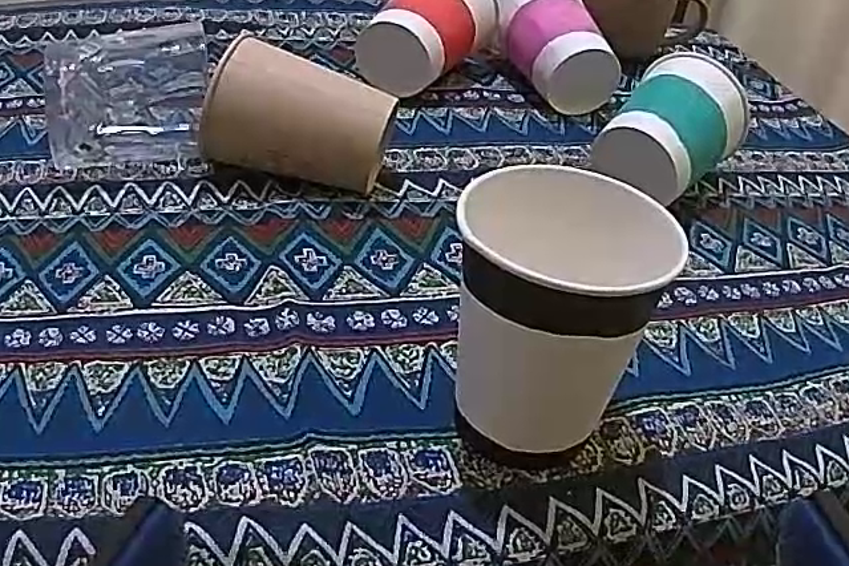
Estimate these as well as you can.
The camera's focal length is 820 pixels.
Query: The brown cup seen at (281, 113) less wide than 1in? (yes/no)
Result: No.
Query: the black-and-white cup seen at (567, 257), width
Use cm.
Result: ~6.0cm.
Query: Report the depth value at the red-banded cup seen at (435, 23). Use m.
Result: ~0.487m.
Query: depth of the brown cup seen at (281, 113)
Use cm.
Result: ~37.2cm.
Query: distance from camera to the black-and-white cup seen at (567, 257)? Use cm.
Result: ~25.6cm.
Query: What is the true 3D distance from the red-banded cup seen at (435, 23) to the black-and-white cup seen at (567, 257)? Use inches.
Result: ~11.1in.
